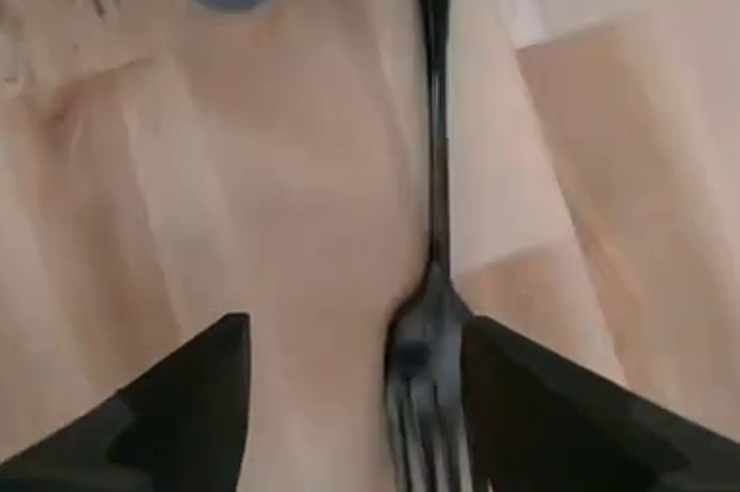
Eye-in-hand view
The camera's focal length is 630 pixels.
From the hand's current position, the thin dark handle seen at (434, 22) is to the right.
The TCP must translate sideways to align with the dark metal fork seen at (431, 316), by one inch right.
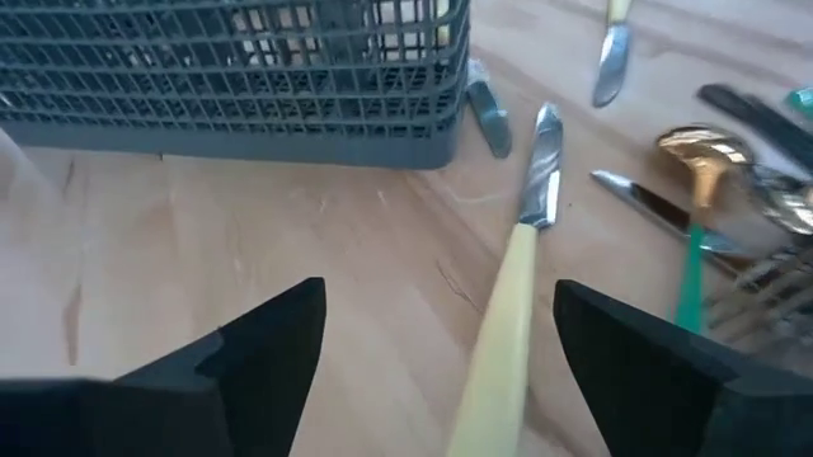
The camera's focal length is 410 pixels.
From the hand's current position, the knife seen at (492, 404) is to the right.
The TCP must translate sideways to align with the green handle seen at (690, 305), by four inches right.
